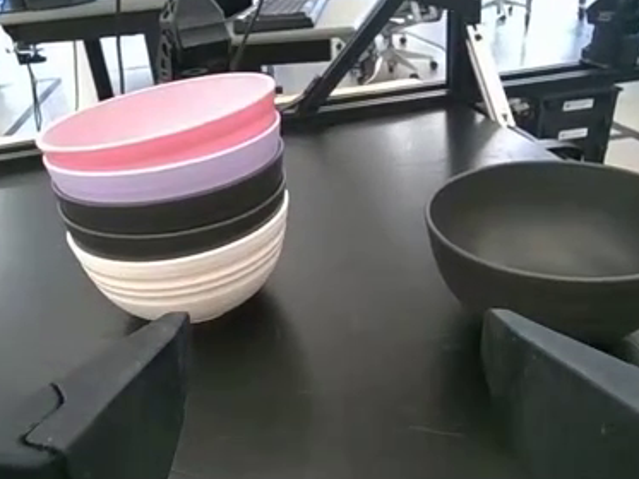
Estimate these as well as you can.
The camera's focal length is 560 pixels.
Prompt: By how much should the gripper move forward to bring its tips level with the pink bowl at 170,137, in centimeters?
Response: around 18.4 centimetres

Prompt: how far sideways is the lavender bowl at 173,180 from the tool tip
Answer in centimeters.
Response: left: 7.1 centimetres

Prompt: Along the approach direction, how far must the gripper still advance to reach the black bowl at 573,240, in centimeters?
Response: around 25.3 centimetres

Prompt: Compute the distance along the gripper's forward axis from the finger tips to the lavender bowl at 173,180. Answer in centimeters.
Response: around 18.5 centimetres

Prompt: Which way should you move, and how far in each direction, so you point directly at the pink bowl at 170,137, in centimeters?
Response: left: 7.1 centimetres / up: 1.0 centimetres

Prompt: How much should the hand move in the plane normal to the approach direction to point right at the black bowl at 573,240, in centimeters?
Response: right: 17.8 centimetres / down: 6.9 centimetres

